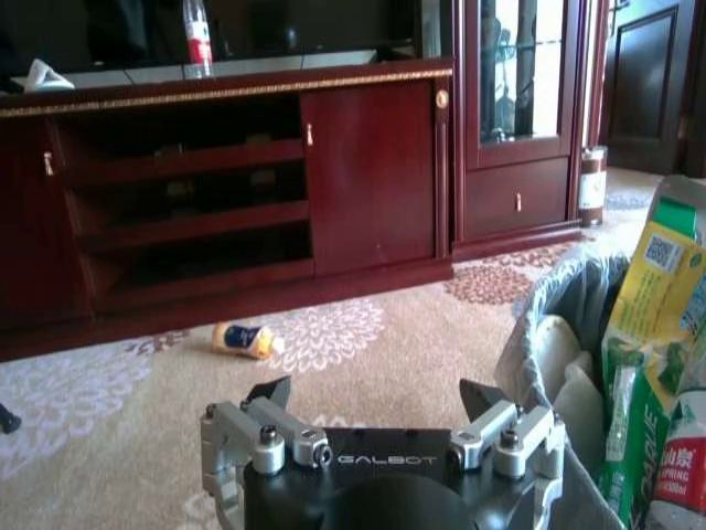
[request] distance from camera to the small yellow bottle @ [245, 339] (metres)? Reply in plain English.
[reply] In camera coordinates, the small yellow bottle @ [245, 339] has a depth of 0.987 metres.
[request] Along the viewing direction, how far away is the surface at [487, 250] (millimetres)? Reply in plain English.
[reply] The distance from the camera to the surface at [487, 250] is 1484 millimetres.
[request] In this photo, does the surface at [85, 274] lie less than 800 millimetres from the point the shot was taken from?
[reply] no
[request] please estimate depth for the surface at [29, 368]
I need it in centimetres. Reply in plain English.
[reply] The estimated depth of the surface at [29, 368] from the camera is 106.5 centimetres.
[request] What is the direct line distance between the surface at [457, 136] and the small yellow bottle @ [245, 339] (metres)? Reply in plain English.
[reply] A string stretched from the surface at [457, 136] to the small yellow bottle @ [245, 339] would measure 0.962 metres.
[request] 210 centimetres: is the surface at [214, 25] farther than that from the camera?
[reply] no
